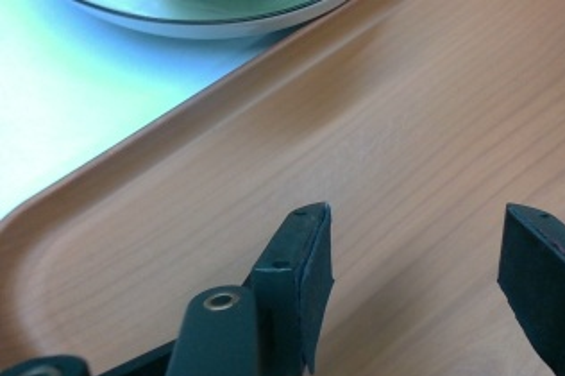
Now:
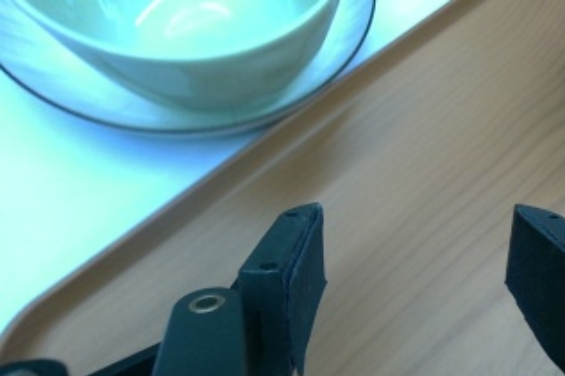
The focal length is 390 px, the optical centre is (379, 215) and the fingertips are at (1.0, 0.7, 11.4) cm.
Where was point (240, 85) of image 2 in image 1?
out of view
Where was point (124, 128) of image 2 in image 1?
[121, 14]
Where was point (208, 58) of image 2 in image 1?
out of view
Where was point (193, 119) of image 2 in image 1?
[202, 6]
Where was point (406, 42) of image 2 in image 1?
out of view
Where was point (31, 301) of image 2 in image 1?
[21, 205]
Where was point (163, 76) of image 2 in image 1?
out of view
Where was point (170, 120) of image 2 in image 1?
[175, 7]
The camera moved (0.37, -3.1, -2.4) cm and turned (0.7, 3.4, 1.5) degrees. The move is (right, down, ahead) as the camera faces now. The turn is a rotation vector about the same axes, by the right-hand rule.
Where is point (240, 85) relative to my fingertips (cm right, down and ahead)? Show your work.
In image 1: out of view, so can't triangulate
Depth ≈ 15.2 cm
Right of the camera = (x - centre x) · depth / focal length = (240 - 379) · 15.2 / 390 = -5.4 cm
Down from the camera = (y - centre y) · depth / focal length = (85 - 215) · 15.2 / 390 = -5.1 cm
Offset = (right, down, depth) - fingertips = (-5.4, -5.1, 15.2) - (1.0, 0.7, 11.4) = (-6.4, -5.8, 3.8) cm
Between the fingers? no
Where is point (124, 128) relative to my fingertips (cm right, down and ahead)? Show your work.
In image 1: (121, 14)
Lens distortion: small
With the camera's turn undone = (121, 14) rotated by (-0.7, -3.4, -1.5) degrees = (83, 19)
Parallax in y = 19 - 128 = -109 px
Pixels from centre = 19 - 215 = -196 px
Depth = (focal length · move down - pixels from centre · move ahead) / parallax = (390 · (-3.1) - (-196) · (-2.4)) / (-109) = (-1209 - 470.4) / (-109) = -1679.4 / (-109) = 15.4 cm
Right of the camera = (x - centre x) · depth / focal length = (124 - 379) · 15.4 / 390 = -10.1 cm
Down from the camera = (y - centre y) · depth / focal length = (128 - 215) · 15.4 / 390 = -3.4 cm
Offset = (right, down, depth) - fingertips = (-10.1, -3.4, 15.4) - (1.0, 0.7, 11.4) = (-11.1, -4.1, 4.0) cm
Between the fingers? no
